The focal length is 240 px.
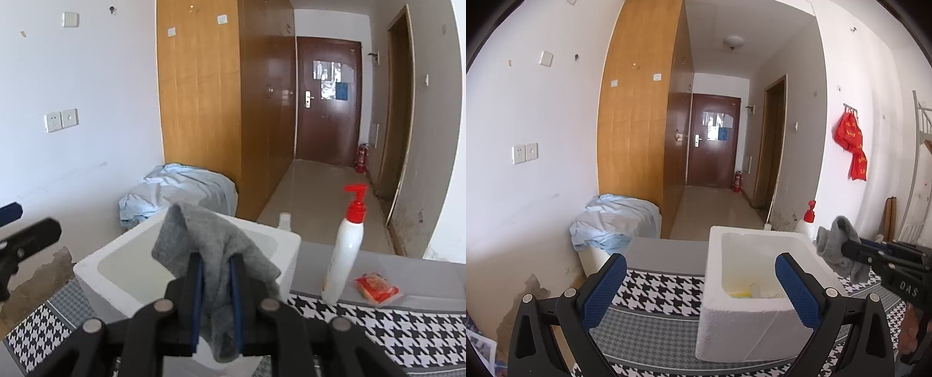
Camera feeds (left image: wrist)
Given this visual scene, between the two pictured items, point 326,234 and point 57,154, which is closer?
point 57,154

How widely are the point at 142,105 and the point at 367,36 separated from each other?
3.489 meters

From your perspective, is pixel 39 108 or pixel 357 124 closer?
pixel 39 108

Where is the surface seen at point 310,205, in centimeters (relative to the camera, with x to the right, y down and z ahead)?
(79.4, 17.0, 231.3)

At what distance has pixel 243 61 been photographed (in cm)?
126.4

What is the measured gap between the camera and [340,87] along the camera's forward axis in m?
3.146

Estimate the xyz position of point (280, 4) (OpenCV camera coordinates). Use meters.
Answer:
(0.585, -2.105, 2.036)

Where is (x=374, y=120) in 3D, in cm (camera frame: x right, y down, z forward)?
(202.2, -97.8, 280.9)

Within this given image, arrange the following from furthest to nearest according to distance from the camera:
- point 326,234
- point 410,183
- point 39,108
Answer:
1. point 326,234
2. point 410,183
3. point 39,108

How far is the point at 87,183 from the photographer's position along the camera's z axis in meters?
1.074

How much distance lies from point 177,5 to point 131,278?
1639 millimetres

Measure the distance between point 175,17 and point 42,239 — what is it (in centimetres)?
162.2

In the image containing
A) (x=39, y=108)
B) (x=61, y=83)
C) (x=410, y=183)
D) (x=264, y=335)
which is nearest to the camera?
(x=264, y=335)

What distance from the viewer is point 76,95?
0.906 m

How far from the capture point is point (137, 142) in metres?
1.391

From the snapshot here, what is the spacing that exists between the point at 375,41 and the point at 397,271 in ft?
11.311

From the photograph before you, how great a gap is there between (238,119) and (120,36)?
35.04 inches

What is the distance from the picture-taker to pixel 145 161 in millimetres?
1482

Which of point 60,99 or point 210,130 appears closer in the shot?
point 60,99

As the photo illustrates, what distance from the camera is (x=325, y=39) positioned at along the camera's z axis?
9.573 ft

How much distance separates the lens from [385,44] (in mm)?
1959

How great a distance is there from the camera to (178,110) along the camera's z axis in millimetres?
1484

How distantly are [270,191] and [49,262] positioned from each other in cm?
201.5
